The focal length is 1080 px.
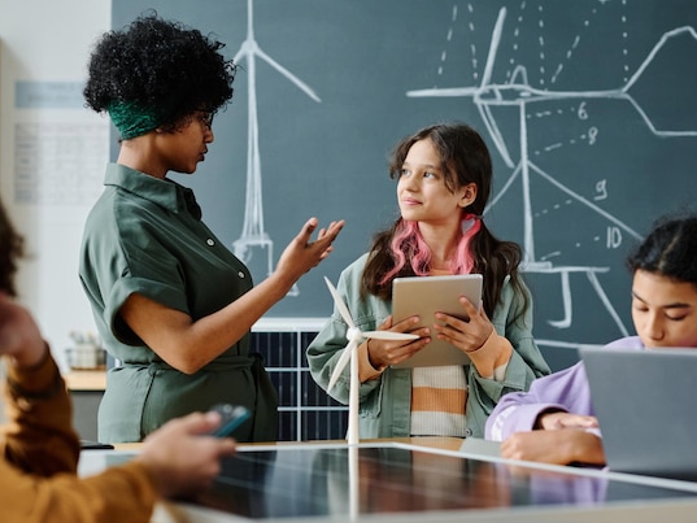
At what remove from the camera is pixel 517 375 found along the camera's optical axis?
235cm

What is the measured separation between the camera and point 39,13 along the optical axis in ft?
15.4

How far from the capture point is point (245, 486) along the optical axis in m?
1.19

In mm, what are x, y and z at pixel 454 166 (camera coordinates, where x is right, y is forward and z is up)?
(259, 2626, 231)

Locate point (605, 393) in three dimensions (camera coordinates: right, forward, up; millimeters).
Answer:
(325, 1365, -168)

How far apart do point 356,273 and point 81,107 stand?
2.50m

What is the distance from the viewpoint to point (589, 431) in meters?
1.56

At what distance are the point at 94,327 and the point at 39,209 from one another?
1.86 ft

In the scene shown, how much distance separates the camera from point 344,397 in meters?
2.48

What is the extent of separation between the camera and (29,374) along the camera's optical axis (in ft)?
4.00

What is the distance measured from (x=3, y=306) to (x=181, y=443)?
0.25 metres

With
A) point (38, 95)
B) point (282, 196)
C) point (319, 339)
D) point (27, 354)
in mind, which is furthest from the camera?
point (38, 95)

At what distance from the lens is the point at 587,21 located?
3.78 metres

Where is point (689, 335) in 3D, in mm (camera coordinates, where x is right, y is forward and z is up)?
(551, 1739, -119)

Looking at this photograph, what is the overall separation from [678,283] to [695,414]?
0.50 metres

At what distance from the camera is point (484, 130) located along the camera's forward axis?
374cm

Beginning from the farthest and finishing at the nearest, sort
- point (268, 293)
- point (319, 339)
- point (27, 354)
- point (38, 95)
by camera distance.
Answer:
point (38, 95), point (319, 339), point (268, 293), point (27, 354)

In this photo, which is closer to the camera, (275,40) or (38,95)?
(275,40)

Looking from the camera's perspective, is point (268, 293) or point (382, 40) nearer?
point (268, 293)

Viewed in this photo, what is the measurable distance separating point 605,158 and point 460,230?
129 cm

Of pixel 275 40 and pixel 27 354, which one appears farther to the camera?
pixel 275 40

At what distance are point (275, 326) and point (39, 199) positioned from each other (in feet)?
5.39

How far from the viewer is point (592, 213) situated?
3.72 metres
